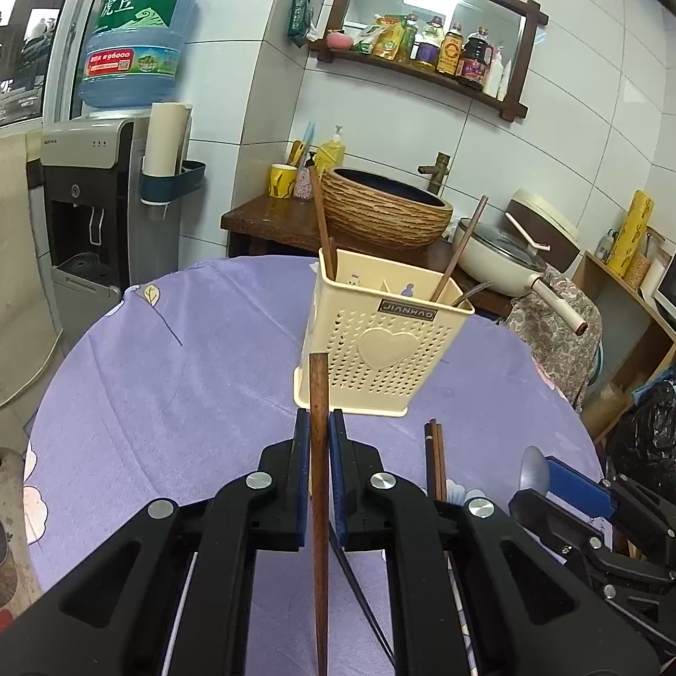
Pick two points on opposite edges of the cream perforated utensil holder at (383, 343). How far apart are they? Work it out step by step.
Physical span ≈ 16.6 cm
Edge pixels: (369, 414), (400, 263)
Span in the image = sqrt((400 - 369)^2 + (414 - 263)^2) = 154 px
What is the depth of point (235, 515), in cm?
6.5
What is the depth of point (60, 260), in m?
0.678
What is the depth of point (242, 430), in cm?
29.5
